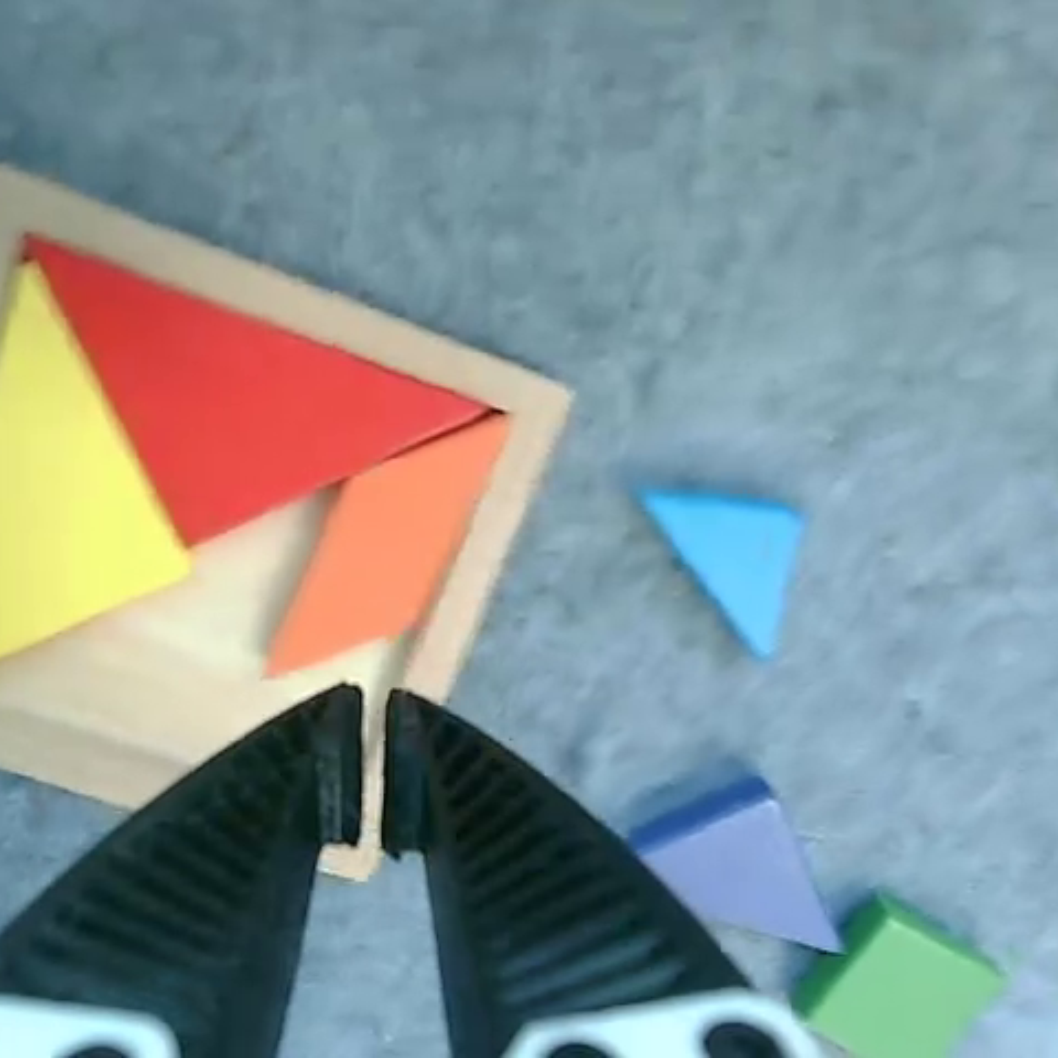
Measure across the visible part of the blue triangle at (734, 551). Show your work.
True size ≈ 2.4 cm
Edges: (698, 579), (793, 507)
Apparent size = √((793 - 698)² + (579 - 507)²) = 119 px
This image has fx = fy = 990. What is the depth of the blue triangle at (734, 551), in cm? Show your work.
Distance = focal length × true size / apparent size = 990 × 2.4 / 119 = 20.0 cm
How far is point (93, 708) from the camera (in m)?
0.227
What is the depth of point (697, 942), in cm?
8.4
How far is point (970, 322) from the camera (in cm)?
20.3
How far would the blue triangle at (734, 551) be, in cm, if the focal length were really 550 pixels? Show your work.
Distance = focal length × true size / apparent size = 550 × 2.4 / 119 = 11.1 cm
